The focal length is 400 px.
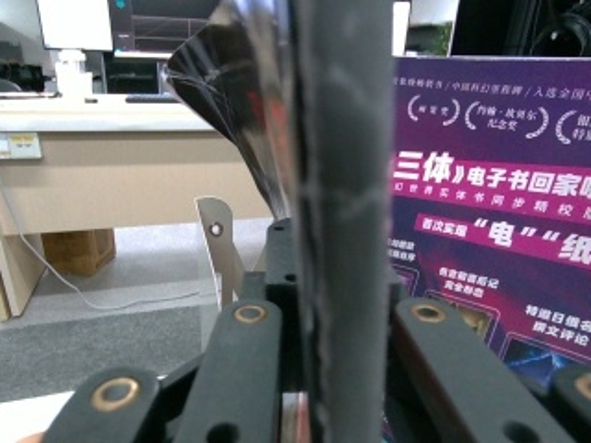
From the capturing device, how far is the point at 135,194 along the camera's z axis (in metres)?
1.362

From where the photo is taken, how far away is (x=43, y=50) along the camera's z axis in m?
3.916

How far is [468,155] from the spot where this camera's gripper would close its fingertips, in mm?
131

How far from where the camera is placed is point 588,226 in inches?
6.62

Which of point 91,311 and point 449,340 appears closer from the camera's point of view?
point 449,340

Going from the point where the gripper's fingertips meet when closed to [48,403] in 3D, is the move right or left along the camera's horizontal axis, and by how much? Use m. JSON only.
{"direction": "left", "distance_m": 0.197}

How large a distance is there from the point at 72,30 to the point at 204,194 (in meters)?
3.311

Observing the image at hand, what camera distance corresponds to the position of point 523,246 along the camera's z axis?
7.43 inches

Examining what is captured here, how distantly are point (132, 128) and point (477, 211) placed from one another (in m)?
1.260

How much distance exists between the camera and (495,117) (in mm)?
195

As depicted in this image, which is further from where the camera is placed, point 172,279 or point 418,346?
point 172,279

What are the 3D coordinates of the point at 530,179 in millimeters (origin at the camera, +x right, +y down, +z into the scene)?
(107, -19, 184)

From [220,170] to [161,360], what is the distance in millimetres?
670

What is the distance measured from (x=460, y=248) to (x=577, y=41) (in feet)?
3.793

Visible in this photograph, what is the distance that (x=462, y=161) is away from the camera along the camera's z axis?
0.209 metres

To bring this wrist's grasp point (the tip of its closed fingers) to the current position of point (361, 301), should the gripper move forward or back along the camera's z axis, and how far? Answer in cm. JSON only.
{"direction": "back", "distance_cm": 6.1}

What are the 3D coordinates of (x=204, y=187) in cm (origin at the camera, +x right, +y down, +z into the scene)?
(-32.9, -12.3, 143.3)

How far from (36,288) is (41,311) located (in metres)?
0.164

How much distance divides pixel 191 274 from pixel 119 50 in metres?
0.966

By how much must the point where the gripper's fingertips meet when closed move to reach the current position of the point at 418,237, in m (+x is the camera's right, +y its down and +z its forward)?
(0.065, 0.001, 0.119)

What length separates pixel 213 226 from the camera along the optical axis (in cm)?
25.6

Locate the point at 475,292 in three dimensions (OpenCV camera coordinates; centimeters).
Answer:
(9.2, 3.6, 20.8)

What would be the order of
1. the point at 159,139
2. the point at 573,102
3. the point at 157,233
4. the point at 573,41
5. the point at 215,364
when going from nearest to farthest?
the point at 215,364 → the point at 573,102 → the point at 573,41 → the point at 159,139 → the point at 157,233

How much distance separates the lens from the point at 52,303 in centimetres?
149.9

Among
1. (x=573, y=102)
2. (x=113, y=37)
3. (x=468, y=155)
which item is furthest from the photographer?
(x=113, y=37)

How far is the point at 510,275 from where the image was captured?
0.194 metres

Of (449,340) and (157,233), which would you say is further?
(157,233)
